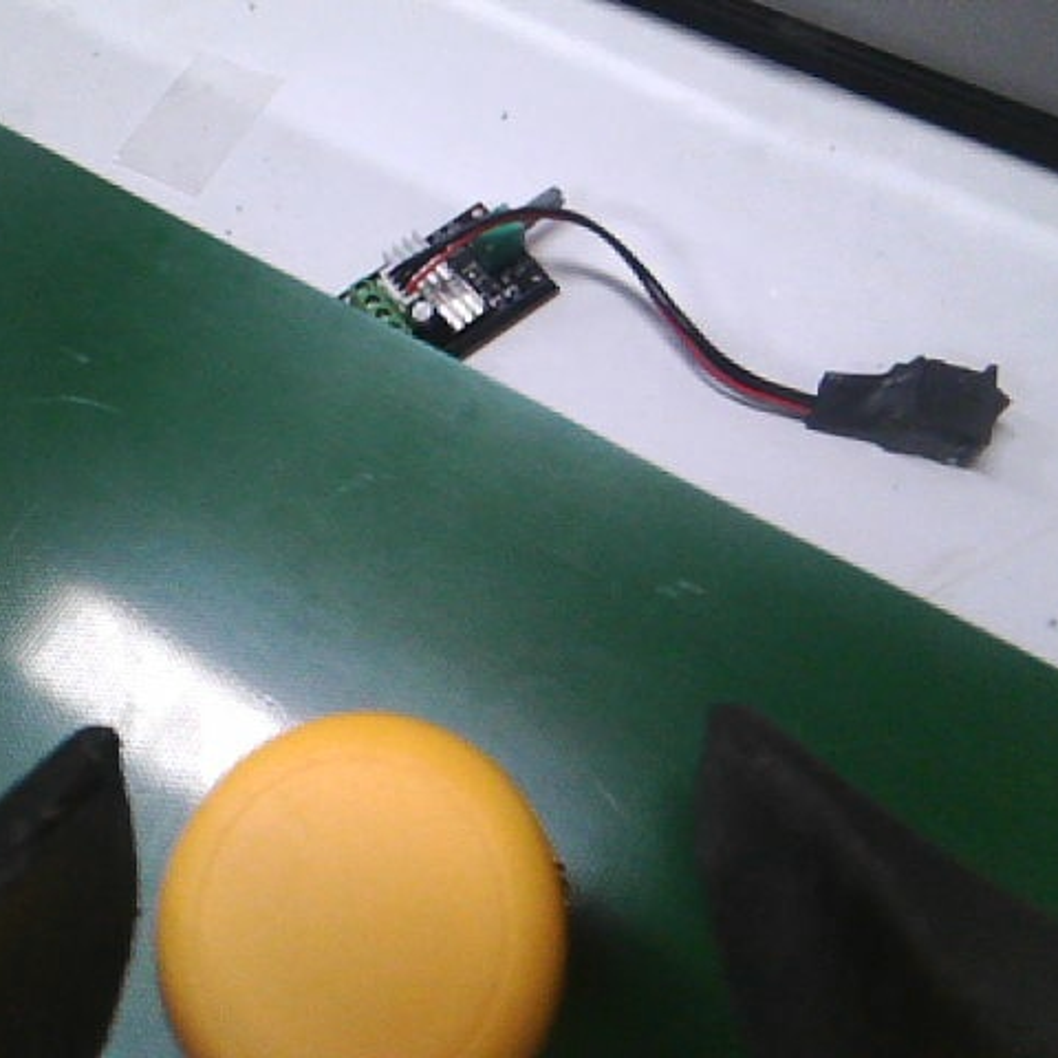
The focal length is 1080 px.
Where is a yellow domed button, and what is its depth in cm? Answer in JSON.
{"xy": [360, 904], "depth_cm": 10.0}
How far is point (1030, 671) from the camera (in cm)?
17.2
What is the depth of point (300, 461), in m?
0.199
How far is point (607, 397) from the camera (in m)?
0.275
